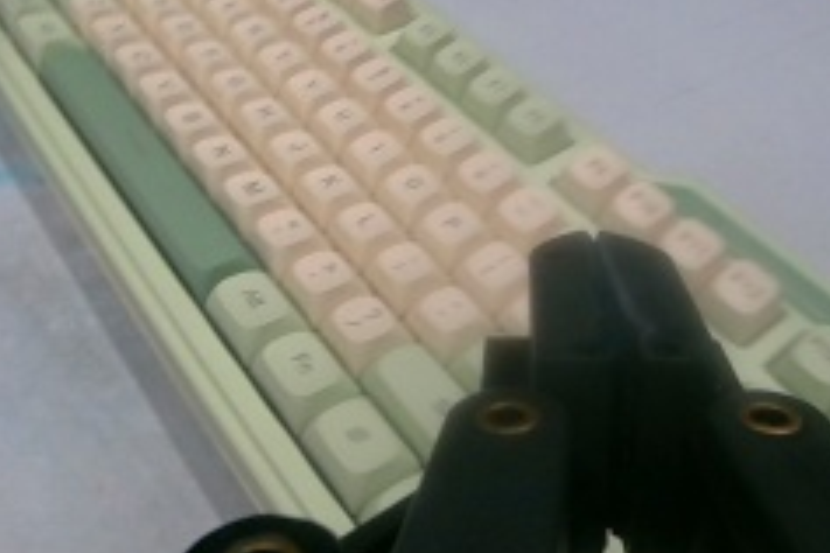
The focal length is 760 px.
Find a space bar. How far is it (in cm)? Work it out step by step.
Pixel: (190, 229)
Endpoints: (113, 184), (165, 148)
Size in pixels = √((165 − 113)² + (184 − 148)²) = 63 px
Actual size ≈ 1.7 cm
Distance = focal length × actual size ÷ size in pixels = 760 × 1.7 ÷ 63 = 20.5 cm
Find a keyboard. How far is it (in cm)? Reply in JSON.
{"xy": [316, 169], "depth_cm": 21.9}
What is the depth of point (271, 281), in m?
0.192
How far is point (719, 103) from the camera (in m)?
0.329
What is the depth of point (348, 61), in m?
0.251
